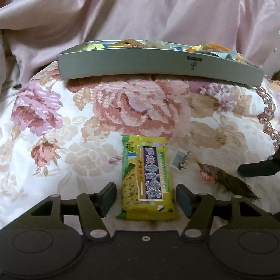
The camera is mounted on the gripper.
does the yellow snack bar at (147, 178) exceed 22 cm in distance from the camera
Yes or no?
No
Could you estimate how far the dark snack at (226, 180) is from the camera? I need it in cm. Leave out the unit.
17.2
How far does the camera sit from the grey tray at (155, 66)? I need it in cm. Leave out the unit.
19.8
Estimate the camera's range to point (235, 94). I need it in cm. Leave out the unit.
23.6
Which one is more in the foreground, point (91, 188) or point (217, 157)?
point (91, 188)
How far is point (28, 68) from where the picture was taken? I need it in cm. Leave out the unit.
25.4
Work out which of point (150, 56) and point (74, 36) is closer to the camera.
point (150, 56)
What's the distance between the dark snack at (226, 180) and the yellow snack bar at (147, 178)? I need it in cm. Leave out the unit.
10.0
